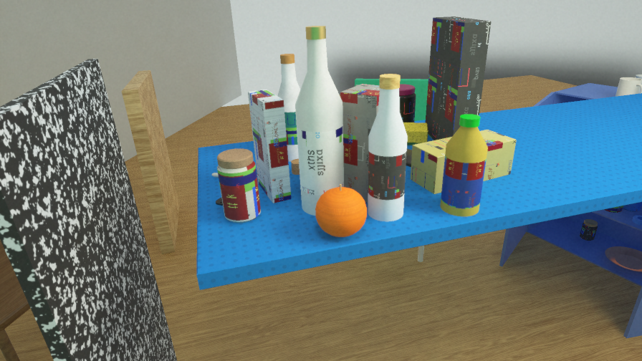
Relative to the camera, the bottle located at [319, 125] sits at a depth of 62 cm.
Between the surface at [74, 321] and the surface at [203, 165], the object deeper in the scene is the surface at [203, 165].
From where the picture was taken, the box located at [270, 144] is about 69 cm away.
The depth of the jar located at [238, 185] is 64 cm.
